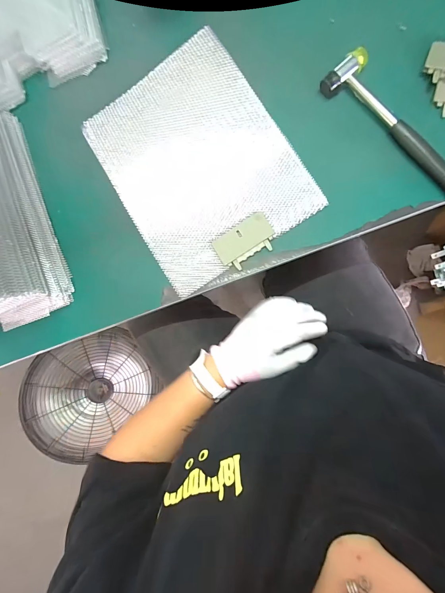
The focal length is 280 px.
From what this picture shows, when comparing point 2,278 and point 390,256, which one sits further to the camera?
point 390,256

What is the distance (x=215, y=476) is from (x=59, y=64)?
2.026 ft

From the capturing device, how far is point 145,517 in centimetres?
24.4

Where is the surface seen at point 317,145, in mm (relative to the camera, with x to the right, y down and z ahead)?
(139, -221, 403)

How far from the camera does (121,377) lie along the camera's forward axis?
97.5 cm

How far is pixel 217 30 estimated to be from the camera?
414 mm

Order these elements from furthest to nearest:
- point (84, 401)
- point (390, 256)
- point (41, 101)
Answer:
point (390, 256), point (84, 401), point (41, 101)

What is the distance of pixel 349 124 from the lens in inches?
15.01

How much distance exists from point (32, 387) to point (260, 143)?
0.944m

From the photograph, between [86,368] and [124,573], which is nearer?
[124,573]

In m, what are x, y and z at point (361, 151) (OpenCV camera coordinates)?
(0.193, -0.203, 0.385)

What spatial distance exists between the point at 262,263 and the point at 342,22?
1.137 feet

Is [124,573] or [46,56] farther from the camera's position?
[46,56]

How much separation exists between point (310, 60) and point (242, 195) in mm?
212

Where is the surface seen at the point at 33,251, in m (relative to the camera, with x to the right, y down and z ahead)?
(-0.287, -0.069, 0.421)

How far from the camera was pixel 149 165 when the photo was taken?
0.425m

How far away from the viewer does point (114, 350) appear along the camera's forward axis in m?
0.987

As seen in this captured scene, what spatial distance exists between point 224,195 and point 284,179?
0.088m

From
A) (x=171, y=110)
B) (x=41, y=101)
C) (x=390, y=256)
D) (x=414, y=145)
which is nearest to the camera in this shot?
(x=414, y=145)

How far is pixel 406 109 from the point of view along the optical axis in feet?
1.208

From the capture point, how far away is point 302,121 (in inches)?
15.77

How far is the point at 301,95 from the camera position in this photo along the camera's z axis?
0.398 meters

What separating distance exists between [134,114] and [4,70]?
0.237 m
